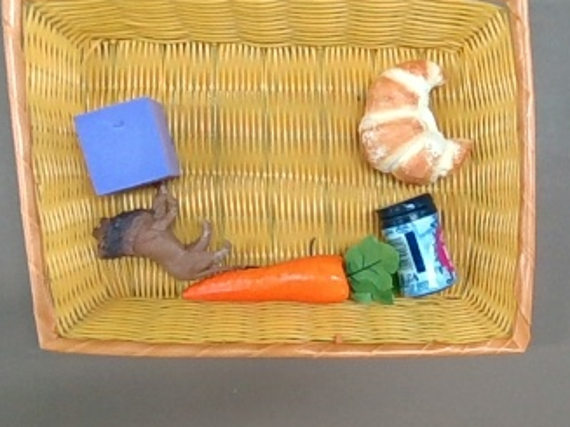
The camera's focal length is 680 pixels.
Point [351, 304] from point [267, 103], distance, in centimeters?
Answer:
18.1 cm
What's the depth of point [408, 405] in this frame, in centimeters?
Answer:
57.7 cm
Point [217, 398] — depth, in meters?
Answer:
0.586 m
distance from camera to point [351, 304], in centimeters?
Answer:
56.2 cm
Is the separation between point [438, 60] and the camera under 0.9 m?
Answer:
Yes
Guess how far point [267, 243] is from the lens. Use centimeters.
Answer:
57.9 cm
